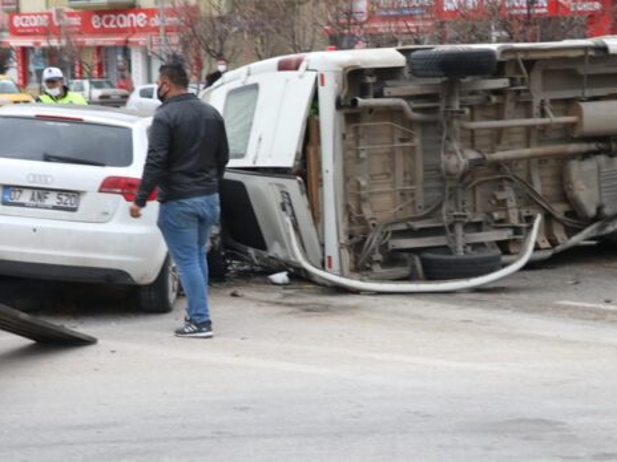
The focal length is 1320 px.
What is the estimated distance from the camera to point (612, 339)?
8788mm

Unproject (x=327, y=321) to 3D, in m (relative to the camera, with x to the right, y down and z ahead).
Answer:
(0.14, 0.66, 9.52)

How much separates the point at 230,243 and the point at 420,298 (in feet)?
7.16

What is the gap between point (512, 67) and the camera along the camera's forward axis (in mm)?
11352

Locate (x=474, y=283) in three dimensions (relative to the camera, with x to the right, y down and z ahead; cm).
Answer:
(136, 43, 1078)

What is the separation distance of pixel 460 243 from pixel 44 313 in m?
3.55

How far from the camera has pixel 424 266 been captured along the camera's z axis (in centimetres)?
1102

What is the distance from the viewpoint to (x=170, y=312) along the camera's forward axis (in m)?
9.87

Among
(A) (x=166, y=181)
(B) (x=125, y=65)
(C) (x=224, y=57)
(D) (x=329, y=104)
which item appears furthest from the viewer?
(B) (x=125, y=65)

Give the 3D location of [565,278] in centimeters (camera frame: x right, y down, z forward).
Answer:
(229, 42, 1170)

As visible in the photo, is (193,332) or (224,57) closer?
(193,332)

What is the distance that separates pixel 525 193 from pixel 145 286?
3.84 meters

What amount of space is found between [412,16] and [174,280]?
1660 centimetres

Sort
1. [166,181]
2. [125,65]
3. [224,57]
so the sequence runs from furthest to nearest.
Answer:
[125,65] → [224,57] → [166,181]

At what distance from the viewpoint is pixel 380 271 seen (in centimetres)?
1097

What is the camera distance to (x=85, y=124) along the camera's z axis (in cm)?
958

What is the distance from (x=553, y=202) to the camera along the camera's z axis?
11955 mm

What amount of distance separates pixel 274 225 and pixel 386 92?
1.45 m

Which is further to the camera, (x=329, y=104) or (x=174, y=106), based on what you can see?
(x=329, y=104)

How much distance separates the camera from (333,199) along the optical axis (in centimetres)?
1059

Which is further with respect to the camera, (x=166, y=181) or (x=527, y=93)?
(x=527, y=93)

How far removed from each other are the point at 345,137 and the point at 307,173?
0.43 m

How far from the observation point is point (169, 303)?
32.2ft
